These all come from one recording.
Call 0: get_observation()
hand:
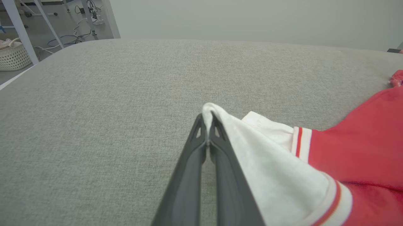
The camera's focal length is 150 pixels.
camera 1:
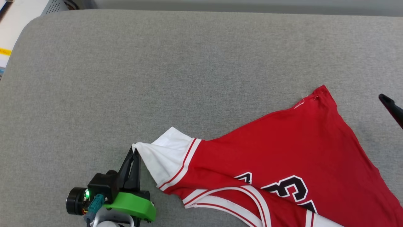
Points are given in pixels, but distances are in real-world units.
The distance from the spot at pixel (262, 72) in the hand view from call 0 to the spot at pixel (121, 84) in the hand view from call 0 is 220 millimeters.
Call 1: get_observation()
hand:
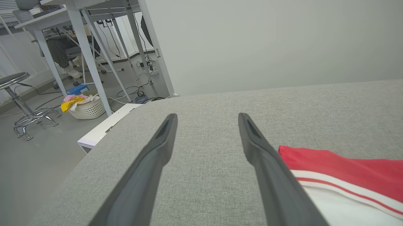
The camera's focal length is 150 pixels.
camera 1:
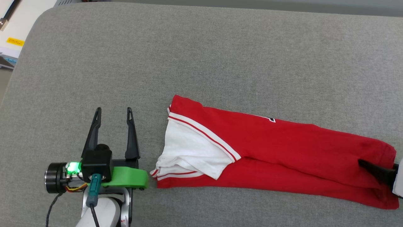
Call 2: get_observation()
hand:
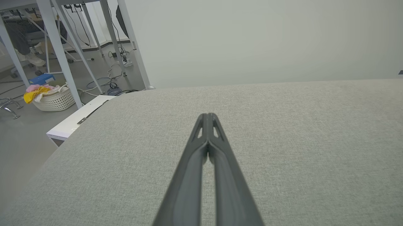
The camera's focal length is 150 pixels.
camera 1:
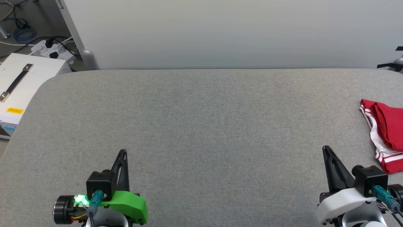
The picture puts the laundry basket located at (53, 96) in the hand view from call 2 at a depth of 1042 millimeters.
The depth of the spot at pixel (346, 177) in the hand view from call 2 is 202 millimeters.
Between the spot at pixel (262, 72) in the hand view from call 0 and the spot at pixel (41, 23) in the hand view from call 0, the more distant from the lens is the spot at pixel (41, 23) in the hand view from call 0.
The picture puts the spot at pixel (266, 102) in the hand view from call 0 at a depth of 201 millimeters.
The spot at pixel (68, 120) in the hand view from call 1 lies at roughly 1341 millimeters from the camera.
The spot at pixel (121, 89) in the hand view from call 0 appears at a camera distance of 216 millimeters.
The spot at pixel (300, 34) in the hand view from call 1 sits 501 millimeters from the camera.
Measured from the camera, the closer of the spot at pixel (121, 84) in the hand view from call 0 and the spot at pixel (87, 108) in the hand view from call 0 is the spot at pixel (87, 108) in the hand view from call 0.
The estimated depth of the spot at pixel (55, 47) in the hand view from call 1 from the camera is 1794 millimeters.
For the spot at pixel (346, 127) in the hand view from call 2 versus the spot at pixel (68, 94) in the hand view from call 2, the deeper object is the spot at pixel (68, 94) in the hand view from call 2.
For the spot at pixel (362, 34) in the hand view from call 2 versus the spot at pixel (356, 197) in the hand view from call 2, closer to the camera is the spot at pixel (356, 197) in the hand view from call 2.
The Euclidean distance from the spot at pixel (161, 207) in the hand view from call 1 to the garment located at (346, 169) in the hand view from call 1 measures 222 millimeters.
